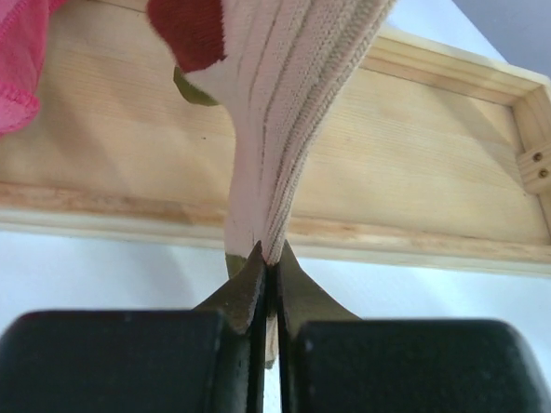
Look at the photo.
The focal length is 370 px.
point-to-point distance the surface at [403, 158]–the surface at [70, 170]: 30 cm
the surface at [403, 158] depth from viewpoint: 37 cm
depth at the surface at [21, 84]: 23 cm
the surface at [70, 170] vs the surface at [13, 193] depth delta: 6 cm
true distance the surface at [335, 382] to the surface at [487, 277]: 39 cm
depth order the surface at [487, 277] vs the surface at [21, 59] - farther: the surface at [487, 277]
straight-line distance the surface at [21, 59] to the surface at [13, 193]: 9 cm
